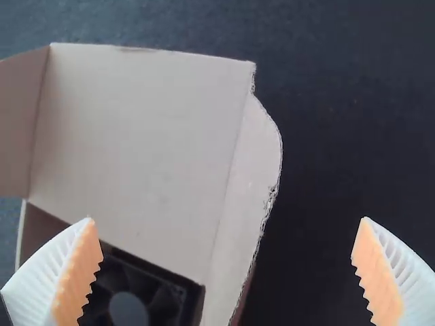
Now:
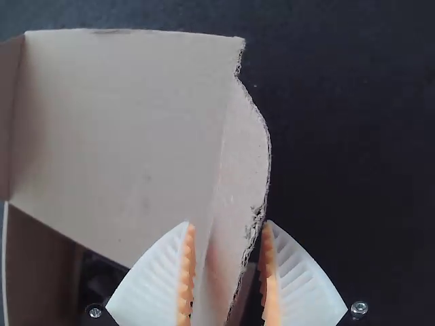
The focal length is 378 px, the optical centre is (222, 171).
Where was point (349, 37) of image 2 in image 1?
[343, 62]
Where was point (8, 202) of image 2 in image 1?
[26, 201]
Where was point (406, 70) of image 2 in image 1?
[393, 93]
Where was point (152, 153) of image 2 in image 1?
[170, 158]
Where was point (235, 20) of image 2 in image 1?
[240, 44]
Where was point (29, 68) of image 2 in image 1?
[54, 77]
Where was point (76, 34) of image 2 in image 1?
[102, 50]
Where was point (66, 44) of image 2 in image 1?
[92, 58]
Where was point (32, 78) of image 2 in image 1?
[56, 86]
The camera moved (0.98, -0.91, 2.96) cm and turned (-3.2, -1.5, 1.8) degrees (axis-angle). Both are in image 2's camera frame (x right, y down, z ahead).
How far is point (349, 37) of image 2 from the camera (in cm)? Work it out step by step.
Same point in image 1: (343, 62)
Lens distortion: too large to triangulate
Depth by eye ≈ 24.4 cm
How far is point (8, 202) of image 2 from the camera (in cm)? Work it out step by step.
Same point in image 1: (26, 201)
Lens distortion: too large to triangulate
Depth by eye ≈ 23.4 cm
